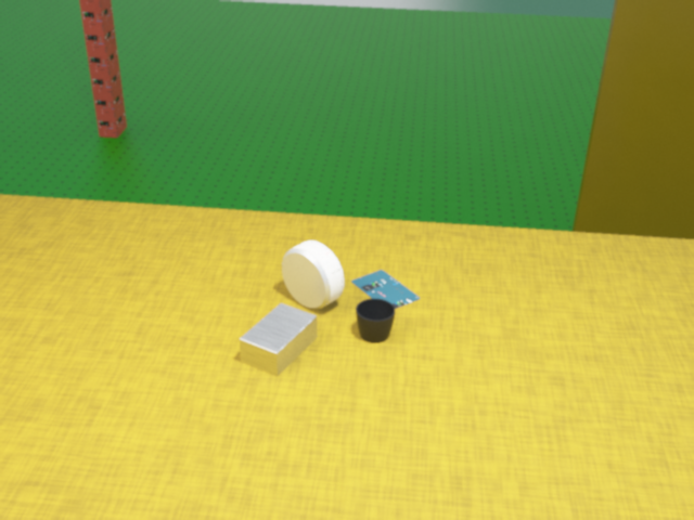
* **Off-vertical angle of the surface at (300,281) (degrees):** 0
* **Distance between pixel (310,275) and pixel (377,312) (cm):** 9.6
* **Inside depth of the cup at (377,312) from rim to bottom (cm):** 3.6
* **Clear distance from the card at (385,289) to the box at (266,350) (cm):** 10.9
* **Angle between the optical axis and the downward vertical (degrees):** 58
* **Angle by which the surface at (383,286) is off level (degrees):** 0
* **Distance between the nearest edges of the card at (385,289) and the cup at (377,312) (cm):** 3.6
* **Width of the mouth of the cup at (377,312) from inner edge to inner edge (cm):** 4.5
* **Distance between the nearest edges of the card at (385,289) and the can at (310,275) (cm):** 4.9
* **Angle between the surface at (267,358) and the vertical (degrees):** 0
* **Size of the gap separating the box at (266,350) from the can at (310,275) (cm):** 3.9
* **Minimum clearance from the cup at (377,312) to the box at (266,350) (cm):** 4.8
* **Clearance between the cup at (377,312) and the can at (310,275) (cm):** 3.8
